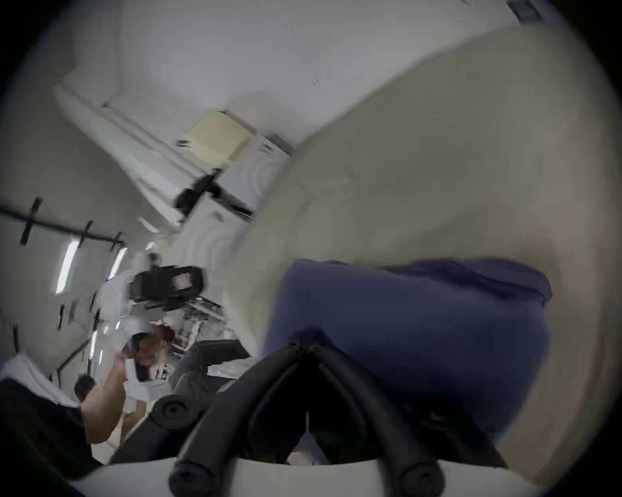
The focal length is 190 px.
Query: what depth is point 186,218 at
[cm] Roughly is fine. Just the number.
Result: 109
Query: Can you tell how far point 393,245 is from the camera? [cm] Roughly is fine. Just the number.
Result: 17
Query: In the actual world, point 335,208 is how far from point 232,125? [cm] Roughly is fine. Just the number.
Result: 154
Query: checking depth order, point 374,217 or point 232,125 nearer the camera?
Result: point 374,217
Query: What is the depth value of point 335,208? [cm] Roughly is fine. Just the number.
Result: 30
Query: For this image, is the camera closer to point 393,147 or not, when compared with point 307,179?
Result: yes
